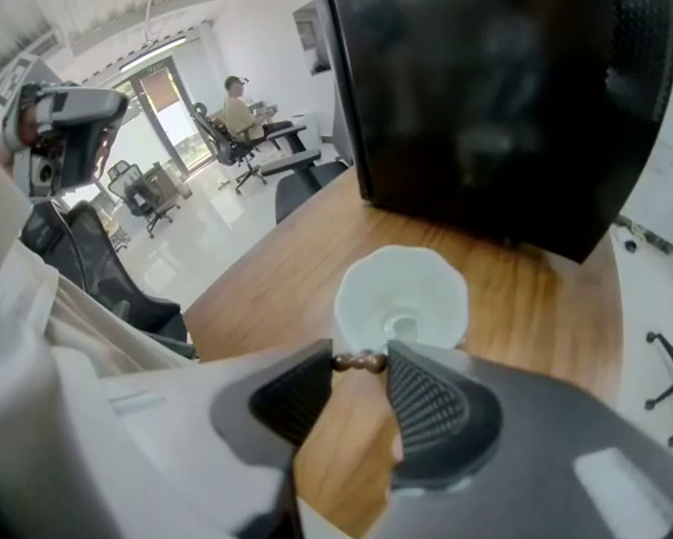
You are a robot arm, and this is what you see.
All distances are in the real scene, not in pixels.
Query: Say how far point (187,150) is from point (203,216).
Result: 7.4 feet
Query: How far from the camera would you say point (220,90) is?
Result: 9.4 feet
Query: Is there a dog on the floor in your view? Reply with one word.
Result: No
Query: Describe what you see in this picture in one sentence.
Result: My gripper holds a small brown beaded object near a pale cup on a wooden table, with a large black object behind it and a person sitting in an office chair in the background.
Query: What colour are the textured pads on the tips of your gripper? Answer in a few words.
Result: Black.
Query: what depth is the cup @ (404,292) at
Result: 0.6 feet
